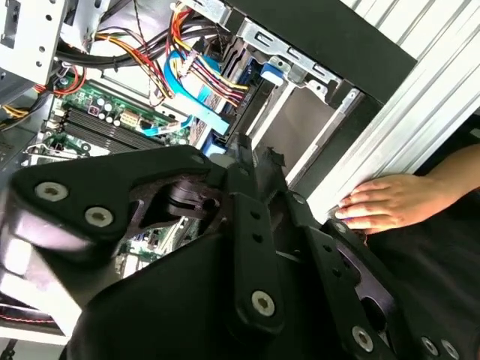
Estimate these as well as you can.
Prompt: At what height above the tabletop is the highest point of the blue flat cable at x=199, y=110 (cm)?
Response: approximately 20.3 centimeters

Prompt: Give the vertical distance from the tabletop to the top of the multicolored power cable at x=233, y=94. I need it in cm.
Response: approximately 15.8 centimeters

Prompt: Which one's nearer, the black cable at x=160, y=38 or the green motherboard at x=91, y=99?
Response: the black cable

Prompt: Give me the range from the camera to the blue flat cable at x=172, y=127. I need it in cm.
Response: approximately 32.4 centimeters

